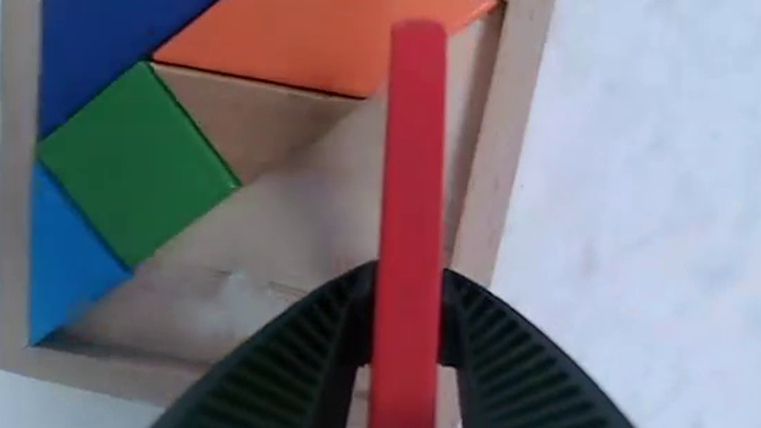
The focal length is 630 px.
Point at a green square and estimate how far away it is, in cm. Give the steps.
Pixel: (132, 161)
Edges: (88, 104), (183, 227)
Size in pixels = √((183 - 88)² + (227 - 104)²) = 155 px
Physical size ≈ 3.9 cm
Distance from the camera = focal length × physical size / size in pixels = 630 × 3.9 / 155 = 15.9 cm
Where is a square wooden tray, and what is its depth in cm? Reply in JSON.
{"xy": [117, 353], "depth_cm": 18.1}
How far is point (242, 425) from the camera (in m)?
0.087
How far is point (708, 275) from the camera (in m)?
0.160
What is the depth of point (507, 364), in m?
0.099
